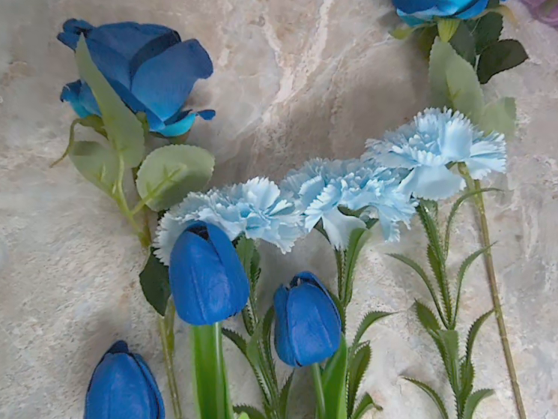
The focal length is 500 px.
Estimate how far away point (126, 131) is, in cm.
21.8
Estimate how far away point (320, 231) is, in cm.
28.7
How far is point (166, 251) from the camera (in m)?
0.233
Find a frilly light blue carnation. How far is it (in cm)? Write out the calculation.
Position in the image: (437, 141)
Edge pixels: (418, 114), (456, 192)
Span in the image = √((456 - 418)² + (192 - 114)²) = 87 px
Real span ≈ 4.1 cm
Distance = focal length · real span / span in the image = 500 · 4.1 / 87 = 23.6 cm
